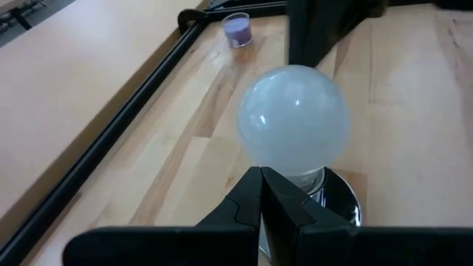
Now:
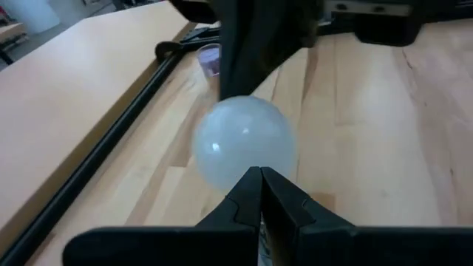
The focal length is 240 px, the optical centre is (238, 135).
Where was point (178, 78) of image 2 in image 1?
[201, 49]
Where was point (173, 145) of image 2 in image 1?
[196, 115]
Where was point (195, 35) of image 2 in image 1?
[219, 4]
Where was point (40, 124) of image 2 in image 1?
[62, 89]
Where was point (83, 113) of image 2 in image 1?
[104, 80]
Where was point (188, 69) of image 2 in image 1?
[211, 39]
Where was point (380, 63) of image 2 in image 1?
[422, 41]
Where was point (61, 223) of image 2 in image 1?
[86, 185]
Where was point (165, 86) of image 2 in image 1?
[187, 56]
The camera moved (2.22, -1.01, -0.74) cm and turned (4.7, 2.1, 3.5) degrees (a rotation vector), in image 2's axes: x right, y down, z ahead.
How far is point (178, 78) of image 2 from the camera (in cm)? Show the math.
Match in image 1: (201, 49)
Lens distortion: small
Without the rotation = (201, 49) rotated by (-4.7, -2.1, -3.5) degrees = (188, 73)
Parallax in x = 188 − 178 = 10 px
Pixels from centre = 188 − 238 = -50 px
Depth = (focal length × move right − pixels from centre × move ahead) ÷ parallax = (240 × 2.22 − (-50) × (-0.74)) ÷ 10 = (532.8 − 37) ÷ 10 = 495.8 ÷ 10 = 49.6 cm
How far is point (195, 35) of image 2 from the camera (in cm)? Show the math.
Match in image 1: (219, 4)
Lens distortion: small
Without the rotation = (219, 4) rotated by (-4.7, -2.1, -3.5) degrees = (204, 30)
Parallax in x = 204 − 195 = 9 px, too small to triangulate
Depth by eye ≈ 58.4 cm
